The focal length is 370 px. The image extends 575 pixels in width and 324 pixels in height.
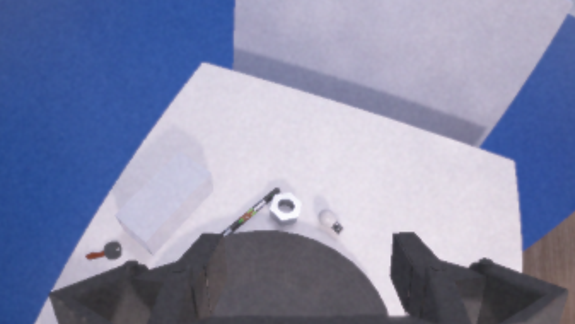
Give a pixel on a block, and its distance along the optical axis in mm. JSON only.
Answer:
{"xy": [166, 202], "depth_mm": 376}

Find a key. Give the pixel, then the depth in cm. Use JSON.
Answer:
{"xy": [108, 251], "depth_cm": 36.8}

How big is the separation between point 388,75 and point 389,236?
0.348m

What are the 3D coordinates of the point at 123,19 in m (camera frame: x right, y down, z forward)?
(-1.101, -0.923, 2.148)

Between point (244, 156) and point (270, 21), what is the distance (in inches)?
12.05

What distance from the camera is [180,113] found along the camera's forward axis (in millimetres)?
501

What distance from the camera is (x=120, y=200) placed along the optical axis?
16.15 inches

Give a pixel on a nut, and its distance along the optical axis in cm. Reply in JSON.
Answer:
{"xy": [285, 202], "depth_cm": 42.7}

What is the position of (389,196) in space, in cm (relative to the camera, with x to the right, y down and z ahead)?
(13.0, 4.6, 45.6)

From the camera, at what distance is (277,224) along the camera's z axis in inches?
16.46

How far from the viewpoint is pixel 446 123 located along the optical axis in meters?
0.694

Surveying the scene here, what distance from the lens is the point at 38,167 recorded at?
4.707ft

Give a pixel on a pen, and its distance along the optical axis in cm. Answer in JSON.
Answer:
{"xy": [251, 212], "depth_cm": 41.4}

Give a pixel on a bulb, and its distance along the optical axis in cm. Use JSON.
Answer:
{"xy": [330, 220], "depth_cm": 40.9}

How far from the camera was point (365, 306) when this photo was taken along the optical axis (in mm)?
355

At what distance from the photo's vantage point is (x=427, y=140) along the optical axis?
1.712 ft

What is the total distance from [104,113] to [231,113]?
1433 mm

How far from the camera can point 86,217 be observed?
1340 mm
